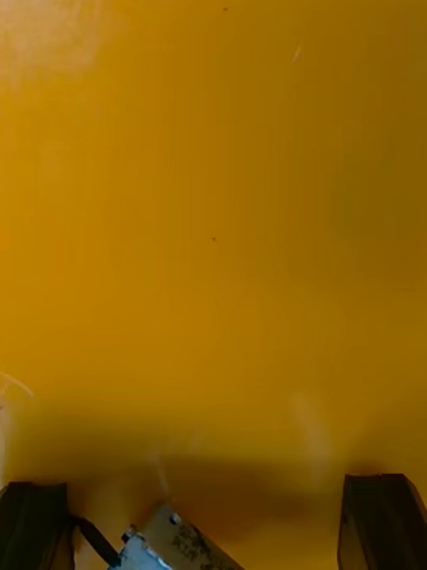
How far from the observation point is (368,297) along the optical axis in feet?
0.29

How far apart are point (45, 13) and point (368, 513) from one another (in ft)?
0.27

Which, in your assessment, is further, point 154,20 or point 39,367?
point 39,367

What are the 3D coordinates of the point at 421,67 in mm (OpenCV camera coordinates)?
(25, -27, 72)

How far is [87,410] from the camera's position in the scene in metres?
0.10

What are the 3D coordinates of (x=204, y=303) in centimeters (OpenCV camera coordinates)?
(-0.1, 0.2, 8.7)

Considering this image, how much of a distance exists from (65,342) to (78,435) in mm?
17

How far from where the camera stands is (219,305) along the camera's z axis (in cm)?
8.7

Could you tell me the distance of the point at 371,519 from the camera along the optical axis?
92 mm

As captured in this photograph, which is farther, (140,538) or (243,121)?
(140,538)

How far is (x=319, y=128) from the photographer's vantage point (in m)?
0.07

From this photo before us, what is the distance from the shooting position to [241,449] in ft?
0.33

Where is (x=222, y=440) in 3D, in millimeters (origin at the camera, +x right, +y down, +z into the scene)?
(1, 24, 99)

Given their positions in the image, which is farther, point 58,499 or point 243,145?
point 58,499

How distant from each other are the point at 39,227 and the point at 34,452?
0.04 m

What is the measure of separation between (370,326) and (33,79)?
57mm

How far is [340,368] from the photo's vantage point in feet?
0.30

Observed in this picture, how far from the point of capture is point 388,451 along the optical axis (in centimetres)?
10.2

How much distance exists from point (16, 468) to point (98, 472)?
0.042 ft

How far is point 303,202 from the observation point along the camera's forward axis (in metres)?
0.08
